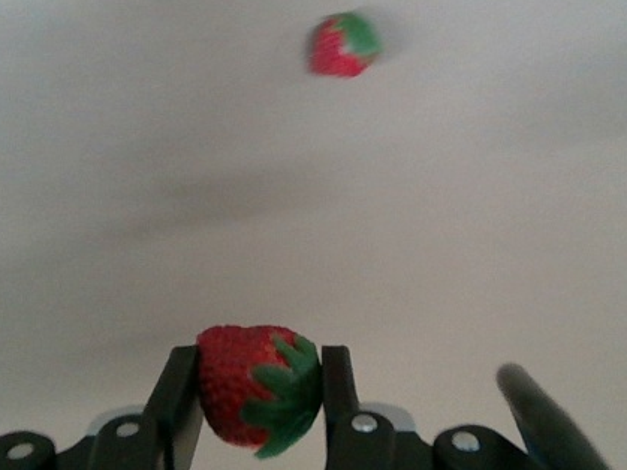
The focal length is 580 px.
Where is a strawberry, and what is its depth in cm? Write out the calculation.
Location: (259, 373)
Endpoints: (259, 327), (259, 457)
Span in pixels = 457 - 327 = 130 px
True span ≈ 3.1 cm
Distance = focal length · true span / span in pixels = 580 · 3.1 / 130 = 13.8 cm
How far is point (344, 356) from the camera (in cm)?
14.9
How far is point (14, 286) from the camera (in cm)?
36.7
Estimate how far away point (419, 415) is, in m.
0.406
